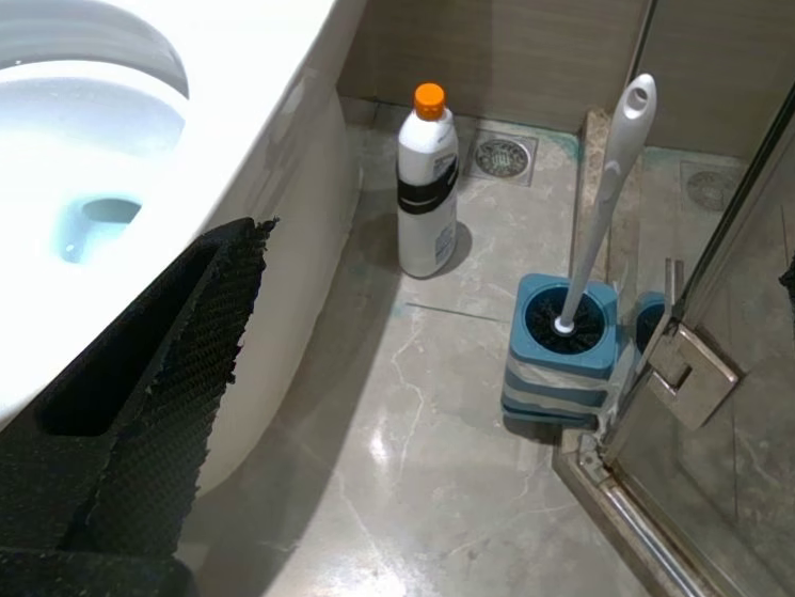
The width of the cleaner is 7.3 centimeters.
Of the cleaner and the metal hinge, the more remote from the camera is the cleaner.
